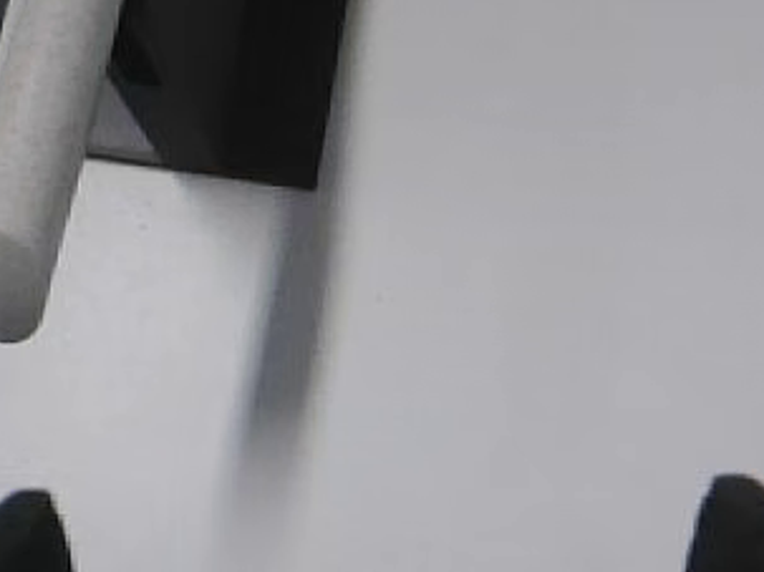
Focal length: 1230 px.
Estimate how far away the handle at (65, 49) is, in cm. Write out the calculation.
True size ≈ 1.9 cm
Opposite edges: (10, 35), (105, 59)
Apparent size = √((105 − 10)² + (59 − 35)²) = 98 px
Depth = focal length × true size / apparent size = 1230 × 1.9 / 98 = 23.8 cm
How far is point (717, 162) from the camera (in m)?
0.393
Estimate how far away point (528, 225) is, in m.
0.390
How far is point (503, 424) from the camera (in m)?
0.378
